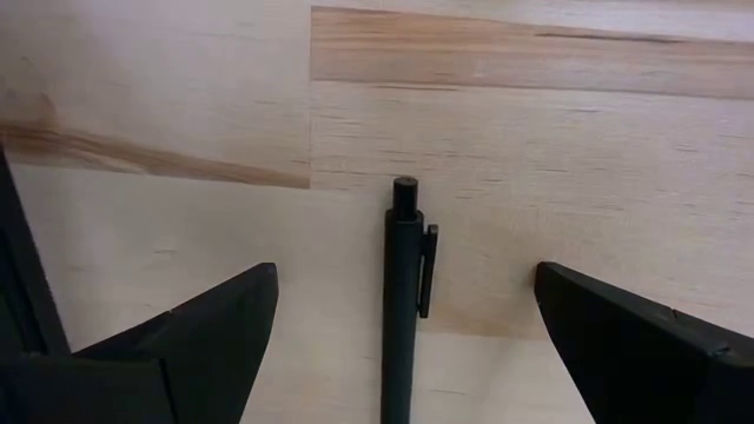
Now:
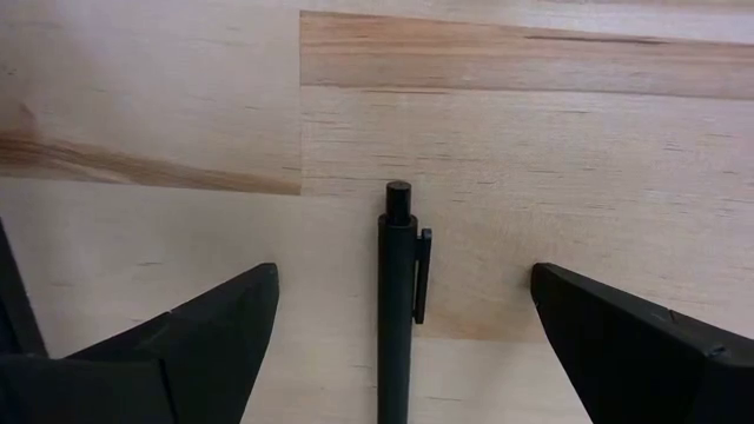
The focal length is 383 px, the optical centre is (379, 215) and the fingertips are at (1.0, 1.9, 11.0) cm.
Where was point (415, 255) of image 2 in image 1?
[421, 251]
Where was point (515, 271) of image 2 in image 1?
[520, 269]
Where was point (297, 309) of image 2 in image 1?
[304, 300]
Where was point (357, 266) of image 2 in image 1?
[363, 260]
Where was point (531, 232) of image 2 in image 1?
[538, 231]
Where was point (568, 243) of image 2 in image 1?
[575, 242]
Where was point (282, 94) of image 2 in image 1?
[292, 89]
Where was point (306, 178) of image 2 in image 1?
[315, 172]
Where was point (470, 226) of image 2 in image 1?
[477, 223]
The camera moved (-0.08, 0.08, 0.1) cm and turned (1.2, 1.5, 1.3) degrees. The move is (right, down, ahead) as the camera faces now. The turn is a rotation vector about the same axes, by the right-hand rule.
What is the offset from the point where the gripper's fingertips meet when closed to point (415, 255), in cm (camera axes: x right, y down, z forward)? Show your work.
In image 1: (421, 251)
Lens distortion: small
Corrected for the turn = (421, 251) rotated by (-1.2, -1.5, -1.3) degrees = (412, 258)
Parallax in x = 412 - 415 = -3 px, too small to triangulate
Estimated depth ≈ 10.7 cm
Right of the camera = (x - centre x) * depth / focal length = (415 - 379) * 10.7 / 383 = 1.0 cm
Down from the camera = (y - centre y) * depth / focal length = (255 - 215) * 10.7 / 383 = 1.1 cm
Offset = (right, down, depth) - fingertips = (1.0, 1.1, 10.7) - (1.0, 1.9, 11.0) = (0.0, -0.8, -0.3) cm
Between the fingers? yes
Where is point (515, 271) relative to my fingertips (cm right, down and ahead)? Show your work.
In image 1: (520, 269)
Lens distortion: small
Corrected for the turn = (520, 269) rotated by (-1.2, -1.5, -1.3) degrees = (510, 274)
Parallax in x = 510 - 515 = -5 px, too small to triangulate
Estimated depth ≈ 11.1 cm
Right of the camera = (x - centre x) * depth / focal length = (515 - 379) * 11.1 / 383 = 3.9 cm
Down from the camera = (y - centre y) * depth / focal length = (271 - 215) * 11.1 / 383 = 1.6 cm
Offset = (right, down, depth) - fingertips = (3.9, 1.6, 11.1) - (1.0, 1.9, 11.0) = (2.9, -0.3, 0.1) cm
Between the fingers? maybe
